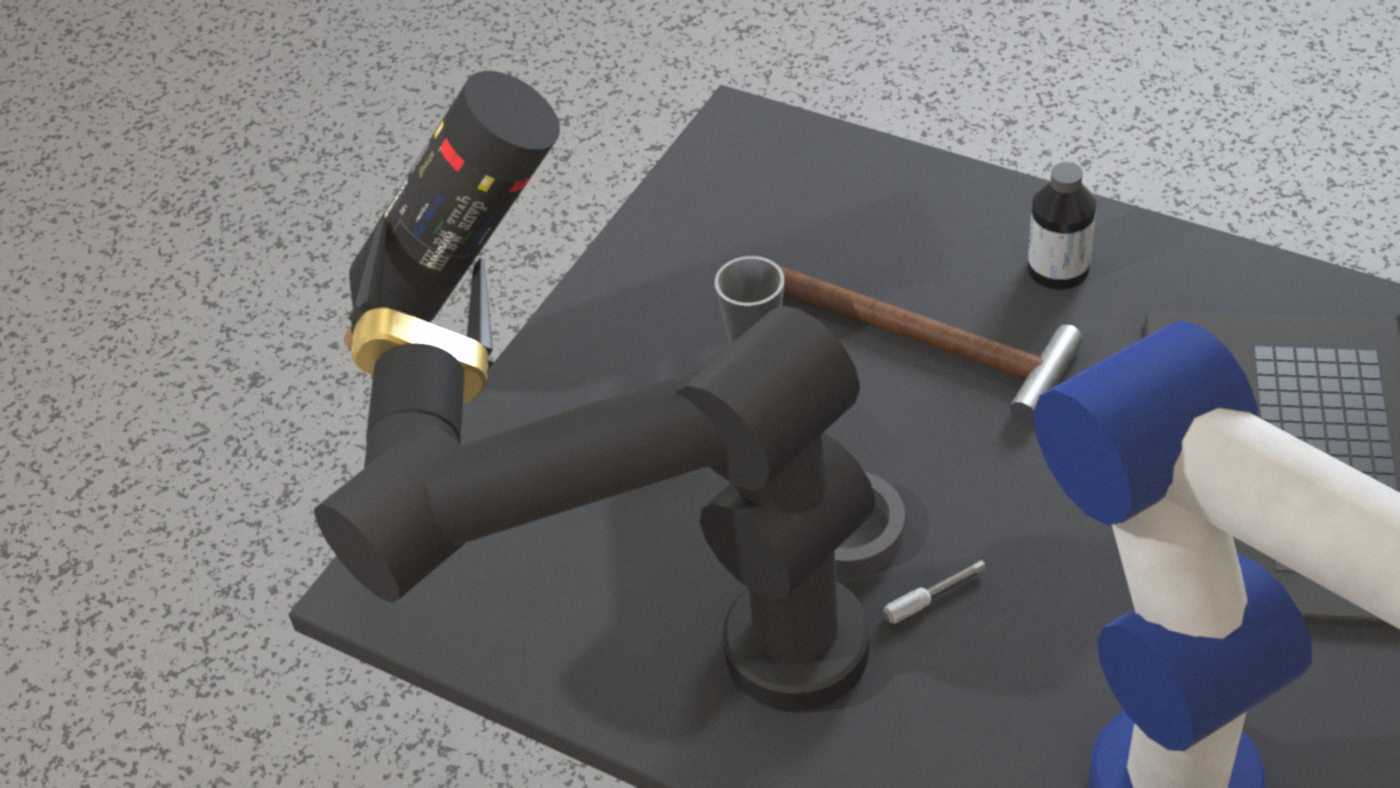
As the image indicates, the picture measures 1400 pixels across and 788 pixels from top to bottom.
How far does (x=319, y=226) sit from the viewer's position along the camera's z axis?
3090 mm

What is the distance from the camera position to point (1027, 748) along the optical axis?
1.553 metres

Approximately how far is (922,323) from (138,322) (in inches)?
61.85

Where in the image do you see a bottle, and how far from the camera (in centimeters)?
[458,192], 157.4 centimeters

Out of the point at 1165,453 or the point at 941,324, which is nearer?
the point at 1165,453

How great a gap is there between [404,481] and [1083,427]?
49.5 centimetres

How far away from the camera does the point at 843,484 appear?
1.462 meters

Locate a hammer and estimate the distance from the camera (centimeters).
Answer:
(949, 338), 183.1 centimeters

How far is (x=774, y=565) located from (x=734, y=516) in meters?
0.048

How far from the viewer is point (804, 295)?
74.60 inches

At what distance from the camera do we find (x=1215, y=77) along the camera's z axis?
10.390 feet

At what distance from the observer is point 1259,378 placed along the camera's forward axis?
70.11 inches

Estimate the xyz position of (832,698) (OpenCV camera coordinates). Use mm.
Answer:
(110, 254, 1586)

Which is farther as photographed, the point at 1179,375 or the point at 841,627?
the point at 841,627

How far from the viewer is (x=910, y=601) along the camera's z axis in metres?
1.637

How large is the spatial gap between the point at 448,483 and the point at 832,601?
1.128 ft

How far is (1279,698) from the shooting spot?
5.137ft

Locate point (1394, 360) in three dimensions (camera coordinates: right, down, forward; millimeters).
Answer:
(650, -31, 1784)

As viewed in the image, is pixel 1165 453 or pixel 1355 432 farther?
pixel 1355 432
